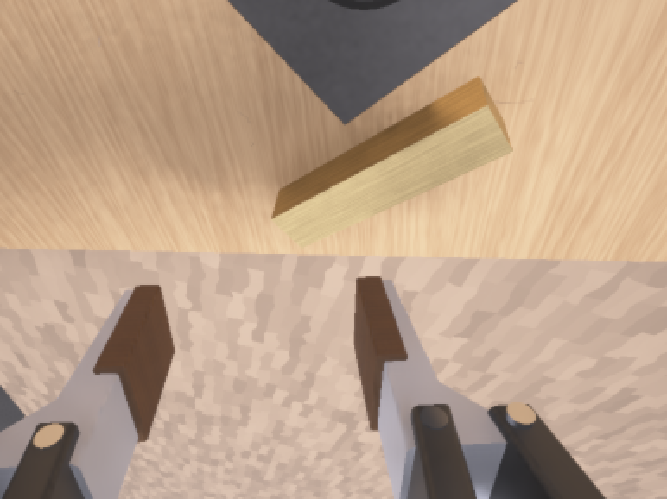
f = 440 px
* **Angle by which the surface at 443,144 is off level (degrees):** 0°
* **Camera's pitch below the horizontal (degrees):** 42°
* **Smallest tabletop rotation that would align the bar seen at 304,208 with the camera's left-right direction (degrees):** 37°
